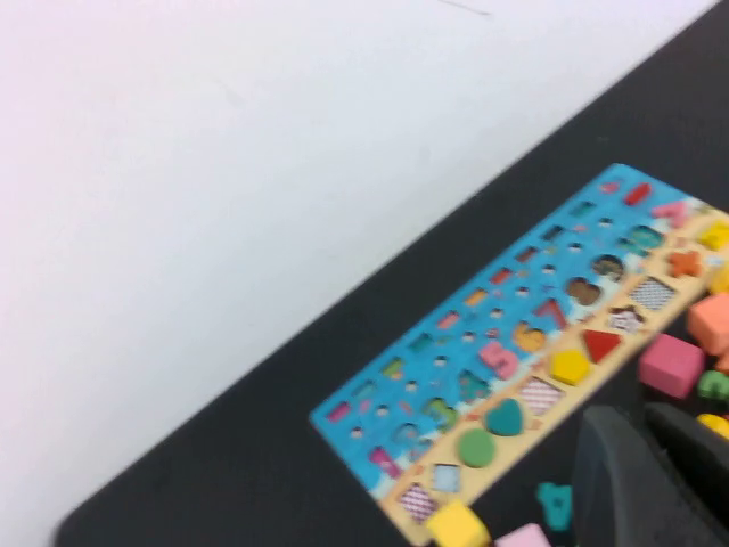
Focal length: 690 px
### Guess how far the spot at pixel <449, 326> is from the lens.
72.9 cm

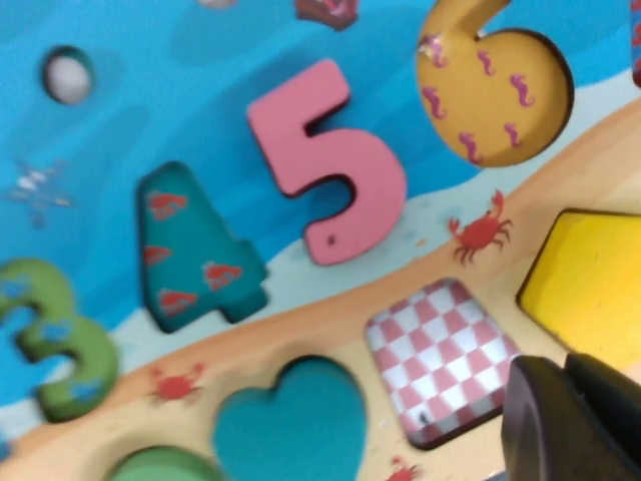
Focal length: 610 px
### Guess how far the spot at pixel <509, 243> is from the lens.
13.4 cm

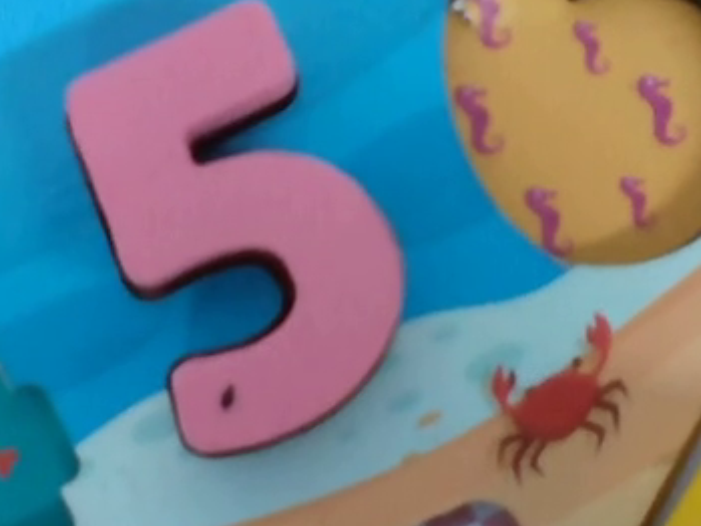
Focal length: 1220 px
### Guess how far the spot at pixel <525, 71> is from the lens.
12.4 cm

